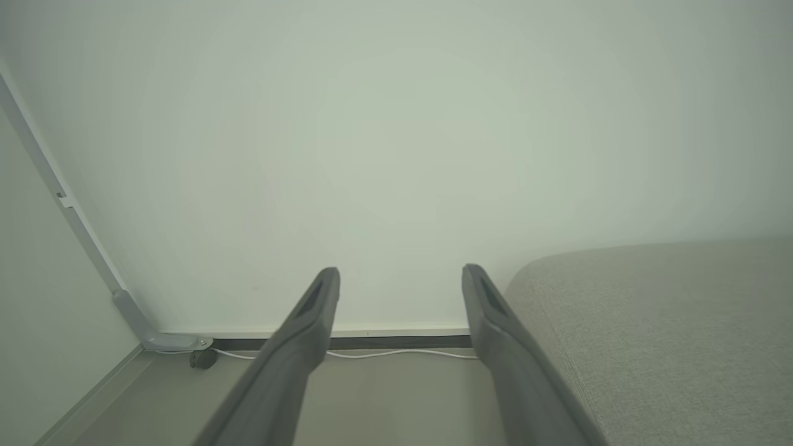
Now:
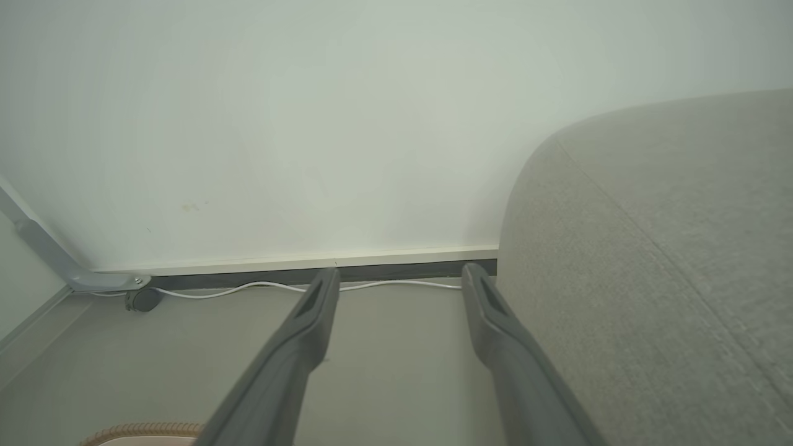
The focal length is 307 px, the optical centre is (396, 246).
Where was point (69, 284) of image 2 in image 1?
[142, 343]
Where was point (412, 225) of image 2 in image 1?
[428, 307]
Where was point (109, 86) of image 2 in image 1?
[220, 206]
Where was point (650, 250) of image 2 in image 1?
[558, 358]
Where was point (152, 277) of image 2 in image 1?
[214, 340]
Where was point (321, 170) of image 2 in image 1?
[364, 267]
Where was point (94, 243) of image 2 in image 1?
[169, 310]
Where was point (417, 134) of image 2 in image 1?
[435, 247]
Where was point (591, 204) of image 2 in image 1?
[538, 326]
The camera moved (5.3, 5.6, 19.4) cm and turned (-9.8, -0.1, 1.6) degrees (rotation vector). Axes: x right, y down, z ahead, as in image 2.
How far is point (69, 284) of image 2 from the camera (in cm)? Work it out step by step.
Same point in image 1: (142, 343)
Lens distortion: too large to triangulate
Depth ≈ 68.1 cm
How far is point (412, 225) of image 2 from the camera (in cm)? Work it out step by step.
Same point in image 1: (428, 307)
Lens distortion: small
Corrected for the turn = (428, 307) rotated by (9.8, 0.1, -1.6) degrees = (429, 253)
Shift in y = 253 - 225 = 28 px
Pixels from centre = 253 - 246 = 7 px
Depth = (focal length * move down - pixels from centre * move ahead) / shift = (307 * 5.6 - 7 * 19.4) / 28 = (1719.2 - 135.8) / 28 = 1583.4 / 28 = 56.6 cm
